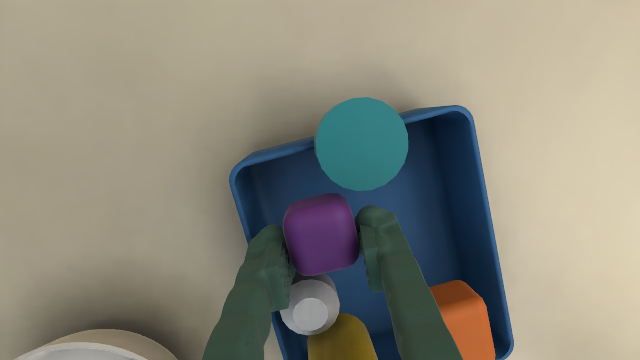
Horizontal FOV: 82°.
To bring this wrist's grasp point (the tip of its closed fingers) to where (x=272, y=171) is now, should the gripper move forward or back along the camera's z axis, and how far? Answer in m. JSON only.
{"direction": "forward", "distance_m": 0.052}

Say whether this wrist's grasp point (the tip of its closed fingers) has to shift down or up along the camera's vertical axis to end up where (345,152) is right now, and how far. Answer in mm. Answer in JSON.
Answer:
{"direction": "up", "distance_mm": 41}

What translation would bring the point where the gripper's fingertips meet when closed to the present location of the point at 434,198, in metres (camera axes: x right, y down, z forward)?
(0.071, -0.017, 0.063)

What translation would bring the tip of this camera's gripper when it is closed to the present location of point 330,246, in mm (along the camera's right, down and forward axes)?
(2, -3, -24)

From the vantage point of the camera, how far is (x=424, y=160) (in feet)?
0.752

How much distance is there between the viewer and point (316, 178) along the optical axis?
0.742ft

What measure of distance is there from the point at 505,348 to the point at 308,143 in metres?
0.154

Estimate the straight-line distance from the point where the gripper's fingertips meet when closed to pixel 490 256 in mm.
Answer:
89

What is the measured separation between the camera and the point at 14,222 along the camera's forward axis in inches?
8.66

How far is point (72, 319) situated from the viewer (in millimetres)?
232

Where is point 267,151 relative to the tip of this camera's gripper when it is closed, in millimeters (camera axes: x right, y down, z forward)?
(-29, -44, 17)

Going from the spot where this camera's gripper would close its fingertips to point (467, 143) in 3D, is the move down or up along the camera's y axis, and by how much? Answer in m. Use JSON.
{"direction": "up", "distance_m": 0.047}

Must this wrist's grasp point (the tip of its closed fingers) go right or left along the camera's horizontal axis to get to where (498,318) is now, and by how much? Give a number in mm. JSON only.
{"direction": "right", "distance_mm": 95}

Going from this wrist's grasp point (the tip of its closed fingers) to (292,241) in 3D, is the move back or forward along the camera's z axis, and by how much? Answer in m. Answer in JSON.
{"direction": "back", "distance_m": 0.024}

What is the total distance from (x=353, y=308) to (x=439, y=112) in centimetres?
14.0

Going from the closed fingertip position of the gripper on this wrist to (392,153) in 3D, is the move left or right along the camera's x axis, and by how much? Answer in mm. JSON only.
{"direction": "right", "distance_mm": 29}

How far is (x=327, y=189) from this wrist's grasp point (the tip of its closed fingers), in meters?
0.061

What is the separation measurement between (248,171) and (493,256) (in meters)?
0.141

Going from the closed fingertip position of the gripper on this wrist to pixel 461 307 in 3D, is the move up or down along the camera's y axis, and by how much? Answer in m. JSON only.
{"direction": "down", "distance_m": 0.027}

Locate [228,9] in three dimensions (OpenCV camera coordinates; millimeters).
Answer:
(-52, -97, 210)
